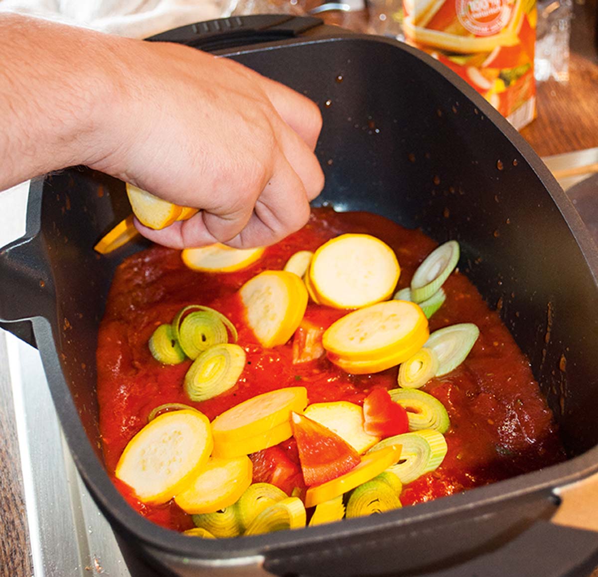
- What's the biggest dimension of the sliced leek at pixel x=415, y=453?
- 1.4 inches
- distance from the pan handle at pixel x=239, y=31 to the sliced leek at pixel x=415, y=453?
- 10.7 inches
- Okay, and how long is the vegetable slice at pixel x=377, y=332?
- 2.1 inches
